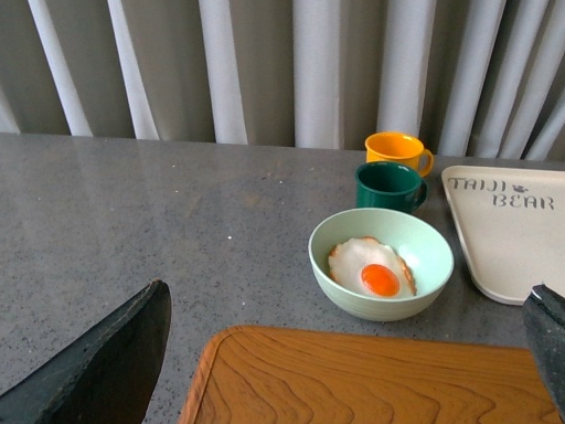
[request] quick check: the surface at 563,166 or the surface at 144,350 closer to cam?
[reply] The surface at 144,350
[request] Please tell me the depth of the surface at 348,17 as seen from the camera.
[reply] 56.5 centimetres
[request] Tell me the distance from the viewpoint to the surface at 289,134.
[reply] 75.3 centimetres
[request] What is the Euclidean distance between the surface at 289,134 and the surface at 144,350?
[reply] 68.6 centimetres
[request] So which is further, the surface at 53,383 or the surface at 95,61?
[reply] The surface at 95,61
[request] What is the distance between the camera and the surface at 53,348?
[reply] 38.2 centimetres
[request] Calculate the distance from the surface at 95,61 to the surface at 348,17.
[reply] 39.2 centimetres
